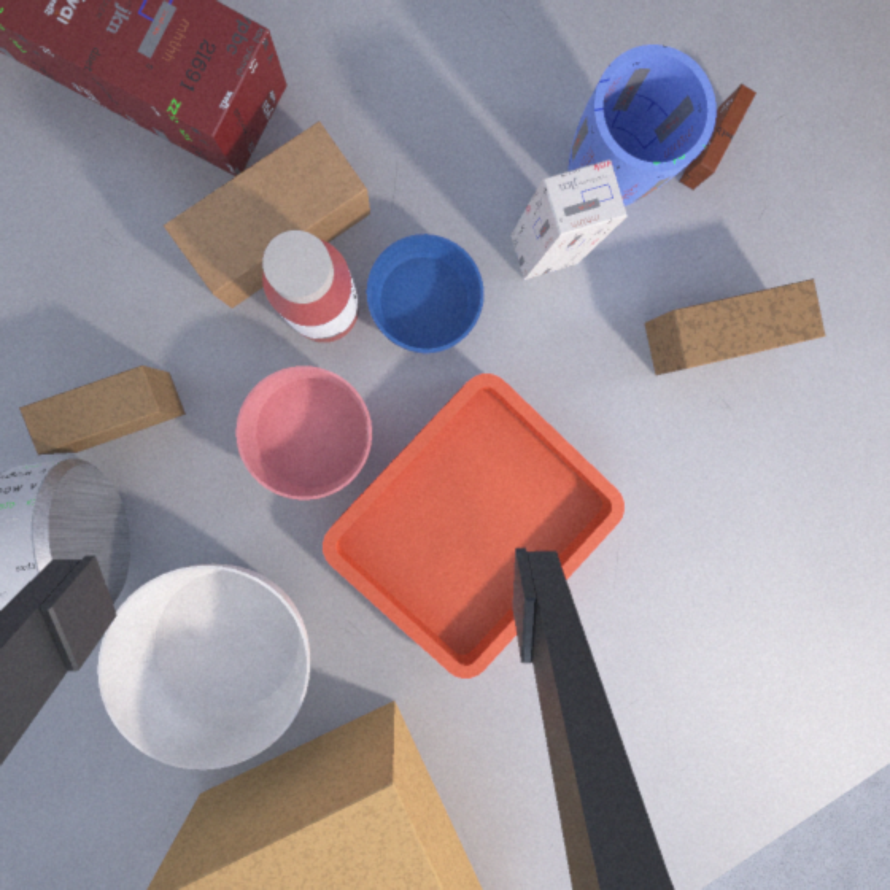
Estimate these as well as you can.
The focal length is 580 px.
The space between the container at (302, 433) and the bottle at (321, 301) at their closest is 1.8cm.
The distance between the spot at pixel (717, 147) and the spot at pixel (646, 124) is 4.6cm.
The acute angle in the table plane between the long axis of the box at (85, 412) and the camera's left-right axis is 20°.
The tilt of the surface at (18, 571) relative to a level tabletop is 8°.
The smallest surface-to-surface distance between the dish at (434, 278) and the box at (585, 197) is 3.0cm.
